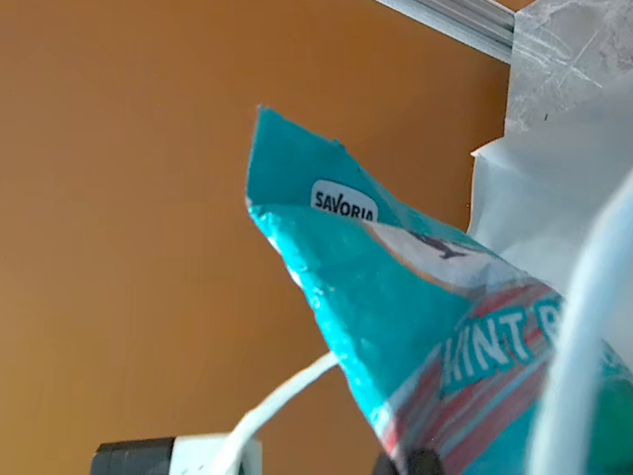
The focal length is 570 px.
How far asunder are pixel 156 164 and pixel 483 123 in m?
0.371

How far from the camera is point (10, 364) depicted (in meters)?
0.480

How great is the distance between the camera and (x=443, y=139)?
63.6cm

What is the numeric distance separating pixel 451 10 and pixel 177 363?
0.445m

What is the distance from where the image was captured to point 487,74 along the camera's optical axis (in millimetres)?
667

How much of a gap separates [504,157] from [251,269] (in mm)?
362

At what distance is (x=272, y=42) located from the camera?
1.872ft

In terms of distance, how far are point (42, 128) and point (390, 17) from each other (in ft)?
1.181

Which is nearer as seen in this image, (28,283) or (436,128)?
(28,283)

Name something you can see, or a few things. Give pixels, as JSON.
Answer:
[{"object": "white cord handle", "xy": [582, 321]}]

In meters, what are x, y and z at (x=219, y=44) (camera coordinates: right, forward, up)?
(-0.089, 0.551, 0.174)

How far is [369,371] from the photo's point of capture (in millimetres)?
94

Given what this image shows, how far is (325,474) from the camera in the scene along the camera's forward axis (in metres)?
0.559

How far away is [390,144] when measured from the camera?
24.03 inches

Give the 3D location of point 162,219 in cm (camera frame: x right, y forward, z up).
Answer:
(-12.8, 52.4, 1.9)

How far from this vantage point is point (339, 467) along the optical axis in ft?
1.853
